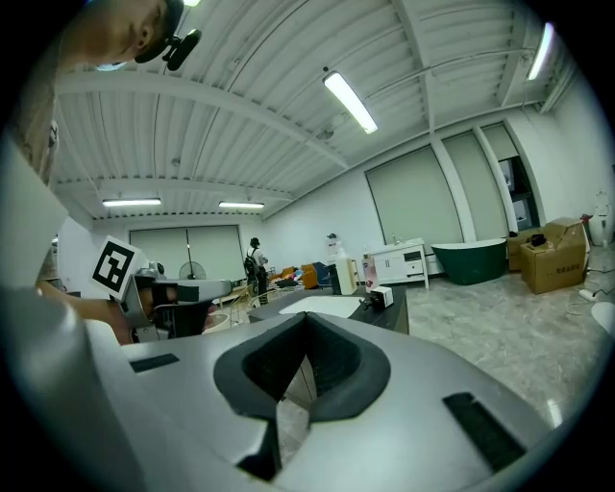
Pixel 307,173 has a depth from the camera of 133.4 in.
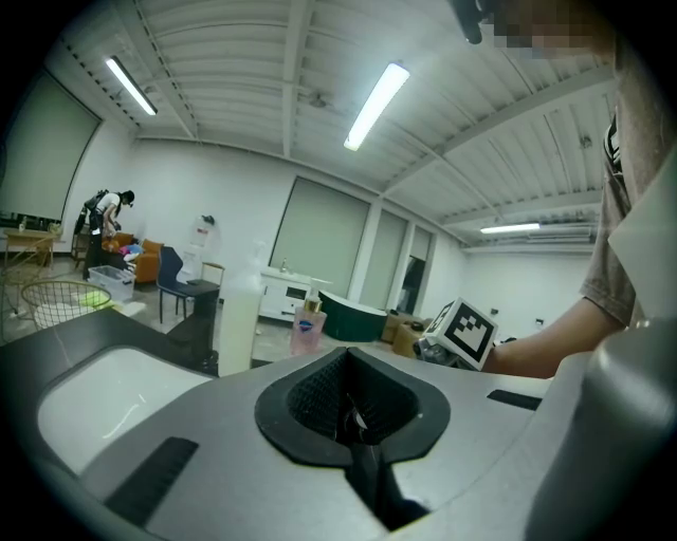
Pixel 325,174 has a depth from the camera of 113.7 in.
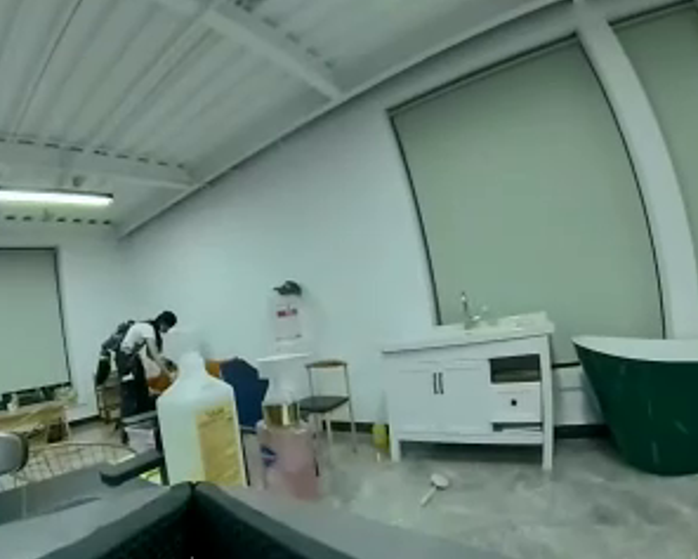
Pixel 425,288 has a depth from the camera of 114.3 in.
